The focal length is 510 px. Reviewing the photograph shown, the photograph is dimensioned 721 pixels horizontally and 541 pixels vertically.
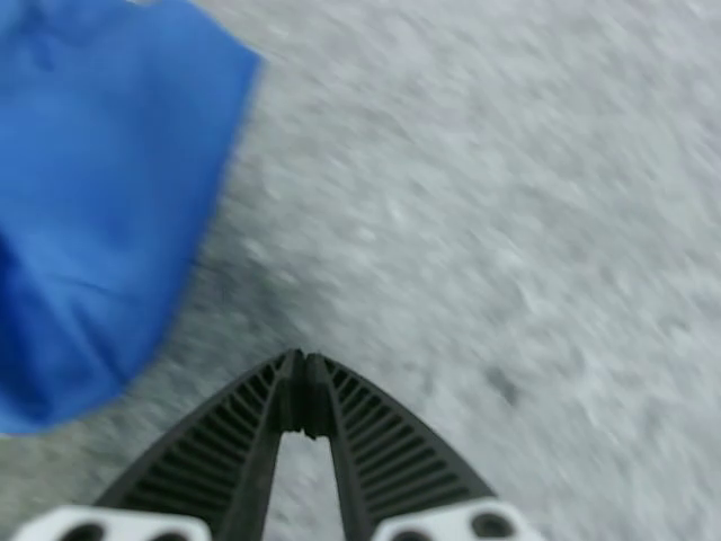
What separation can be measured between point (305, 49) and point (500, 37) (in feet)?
0.271

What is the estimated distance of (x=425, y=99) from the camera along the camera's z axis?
211mm

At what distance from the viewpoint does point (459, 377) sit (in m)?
0.177

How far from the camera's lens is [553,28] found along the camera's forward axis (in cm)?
20.9

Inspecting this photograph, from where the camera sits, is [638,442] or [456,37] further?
[456,37]

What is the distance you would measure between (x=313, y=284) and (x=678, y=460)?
0.442 ft

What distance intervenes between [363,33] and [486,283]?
0.403 ft

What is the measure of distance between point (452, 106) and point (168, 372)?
0.151 m

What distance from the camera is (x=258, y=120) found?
0.704 ft

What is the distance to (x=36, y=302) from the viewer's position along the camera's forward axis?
15.8cm

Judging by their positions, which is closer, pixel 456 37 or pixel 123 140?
pixel 123 140

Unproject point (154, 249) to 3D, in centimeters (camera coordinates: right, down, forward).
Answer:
(-6.7, -0.5, 17.4)

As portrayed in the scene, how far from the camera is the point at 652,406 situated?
6.72 inches

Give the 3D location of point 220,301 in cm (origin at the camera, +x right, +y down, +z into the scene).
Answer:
(-4.9, 1.3, 19.0)

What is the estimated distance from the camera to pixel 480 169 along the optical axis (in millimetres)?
199

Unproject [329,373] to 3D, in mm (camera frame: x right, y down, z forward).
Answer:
(-5, 25, 118)

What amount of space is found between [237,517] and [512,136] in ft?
0.564

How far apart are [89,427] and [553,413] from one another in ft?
0.530

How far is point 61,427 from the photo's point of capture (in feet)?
0.602

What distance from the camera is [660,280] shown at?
0.182 meters

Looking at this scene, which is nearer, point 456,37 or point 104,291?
point 104,291
